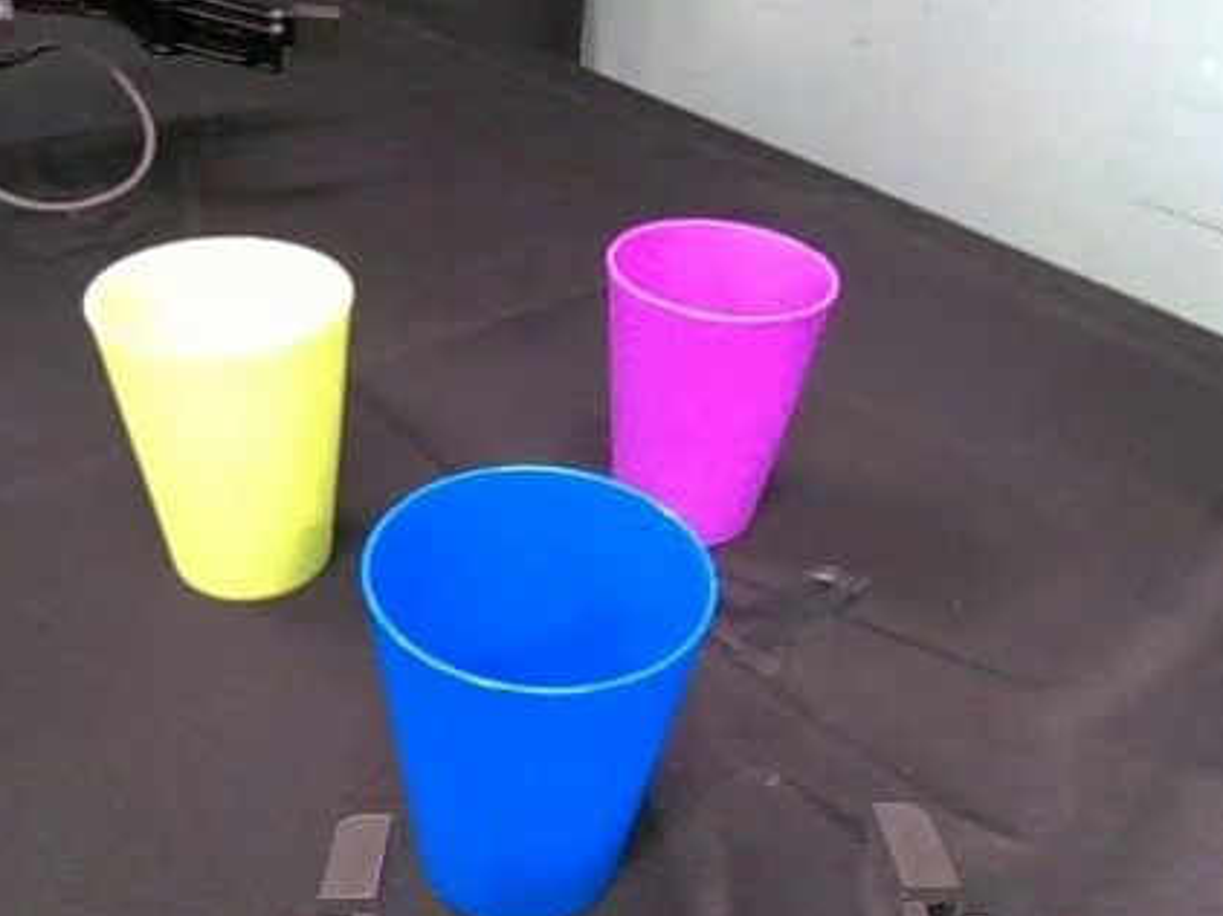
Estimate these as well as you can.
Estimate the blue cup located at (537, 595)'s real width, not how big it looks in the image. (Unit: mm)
56mm
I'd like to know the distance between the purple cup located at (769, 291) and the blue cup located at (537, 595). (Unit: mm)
145mm
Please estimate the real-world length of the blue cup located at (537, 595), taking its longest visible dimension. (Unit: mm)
89mm
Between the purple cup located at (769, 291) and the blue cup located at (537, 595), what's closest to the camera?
The blue cup
